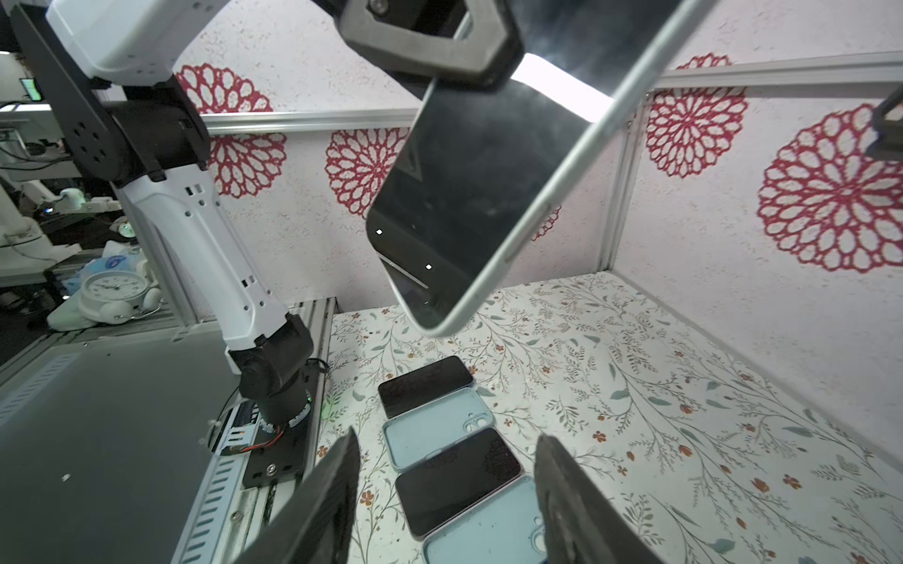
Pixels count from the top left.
Assess: does a 0.1 m forward motion of the gripper take the fingertips past the phone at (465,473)? (yes/no) -> no
so is the blue case at (447,419) more than 0.6 m from the fingertips in a straight line or what? (yes/no) -> no
gripper stays still: does the phone need to go right to line up with it? (yes/no) -> no
